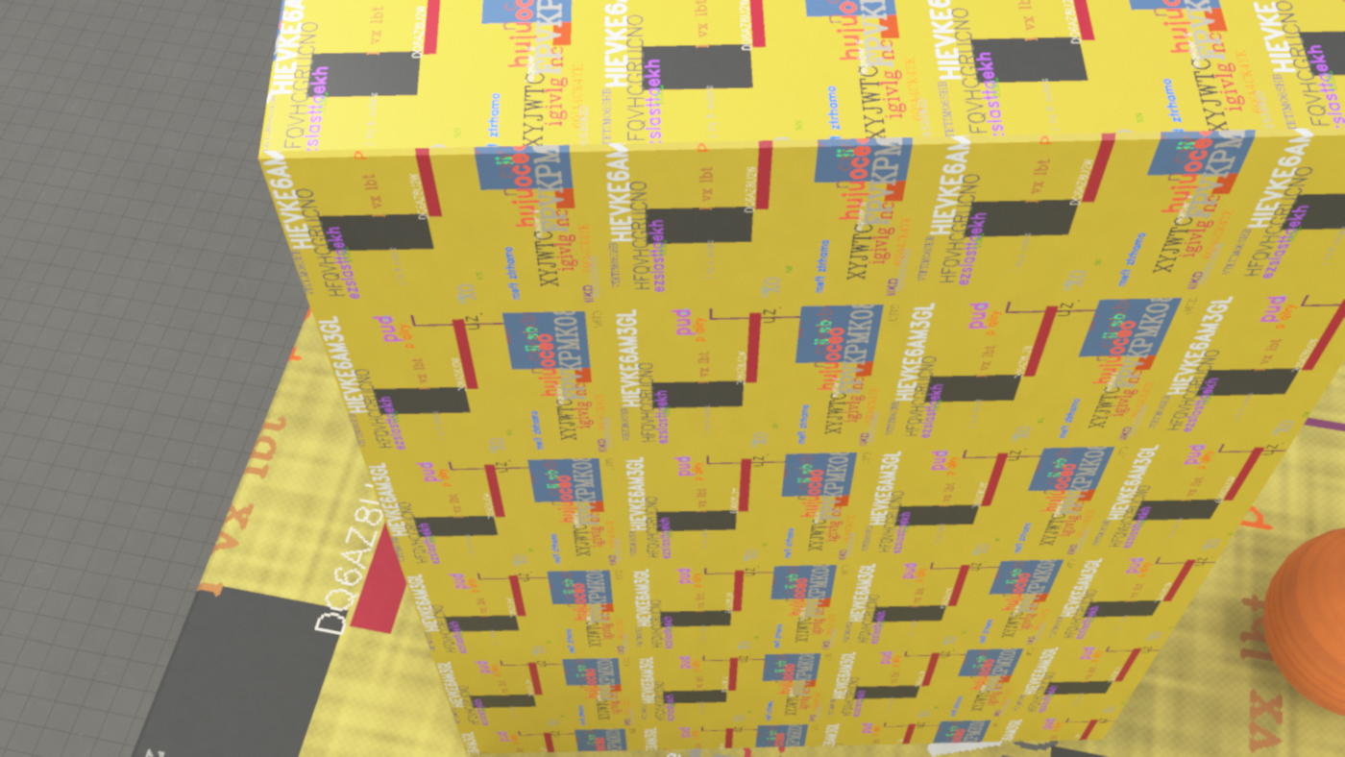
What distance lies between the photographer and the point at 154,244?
1.363 metres

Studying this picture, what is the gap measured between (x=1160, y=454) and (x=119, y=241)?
1185 mm

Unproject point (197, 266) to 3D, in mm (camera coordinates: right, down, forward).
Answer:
(-400, -94, 1350)

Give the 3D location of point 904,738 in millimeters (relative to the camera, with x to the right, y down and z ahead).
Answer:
(70, 108, 481)

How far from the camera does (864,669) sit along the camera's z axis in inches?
17.08

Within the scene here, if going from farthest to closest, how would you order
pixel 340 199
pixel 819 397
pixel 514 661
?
pixel 514 661, pixel 819 397, pixel 340 199

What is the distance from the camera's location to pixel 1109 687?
449 millimetres

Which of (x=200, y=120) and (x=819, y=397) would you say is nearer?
(x=819, y=397)

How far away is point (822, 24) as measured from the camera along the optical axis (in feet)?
0.865

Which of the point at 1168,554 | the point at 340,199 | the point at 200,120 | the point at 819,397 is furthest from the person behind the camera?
the point at 200,120

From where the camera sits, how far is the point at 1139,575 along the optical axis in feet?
1.270

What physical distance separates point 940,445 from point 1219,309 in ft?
0.213

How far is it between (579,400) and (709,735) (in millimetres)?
193

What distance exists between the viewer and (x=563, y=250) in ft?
0.892

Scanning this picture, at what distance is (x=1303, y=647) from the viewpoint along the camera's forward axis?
0.461 metres

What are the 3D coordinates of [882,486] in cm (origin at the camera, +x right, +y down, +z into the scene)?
(4.5, 2.3, 34.6)

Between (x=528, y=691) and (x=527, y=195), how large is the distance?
0.712 feet

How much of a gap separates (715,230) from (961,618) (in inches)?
6.91

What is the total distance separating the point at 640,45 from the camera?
0.857ft

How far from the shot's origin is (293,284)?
52.73 inches

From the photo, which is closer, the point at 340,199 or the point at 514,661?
the point at 340,199

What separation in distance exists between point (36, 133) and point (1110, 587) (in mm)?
1267

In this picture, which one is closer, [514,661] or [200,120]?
[514,661]
